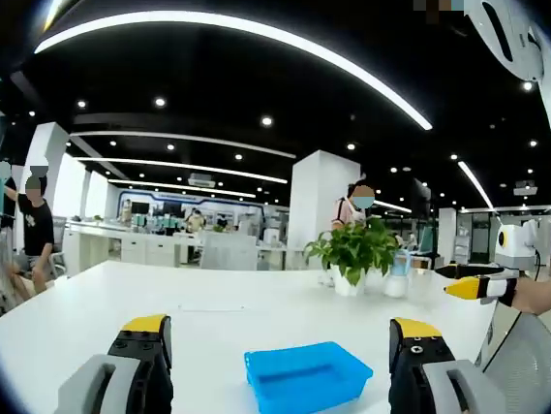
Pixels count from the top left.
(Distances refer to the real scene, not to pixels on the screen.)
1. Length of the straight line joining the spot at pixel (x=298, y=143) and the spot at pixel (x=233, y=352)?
They're about 366.7 centimeters apart.
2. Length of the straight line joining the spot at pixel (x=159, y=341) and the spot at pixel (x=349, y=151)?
They're about 392.8 centimeters apart.
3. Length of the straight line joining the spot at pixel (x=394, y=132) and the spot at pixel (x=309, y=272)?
They're about 275.7 centimeters apart.
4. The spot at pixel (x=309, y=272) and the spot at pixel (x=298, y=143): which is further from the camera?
The spot at pixel (x=298, y=143) is farther.
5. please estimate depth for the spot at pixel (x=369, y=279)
It's about 100.9 centimeters away.
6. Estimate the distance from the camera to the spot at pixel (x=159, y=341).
I'd say 6.4 centimeters.
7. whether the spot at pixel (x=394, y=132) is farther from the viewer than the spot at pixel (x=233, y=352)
Yes.
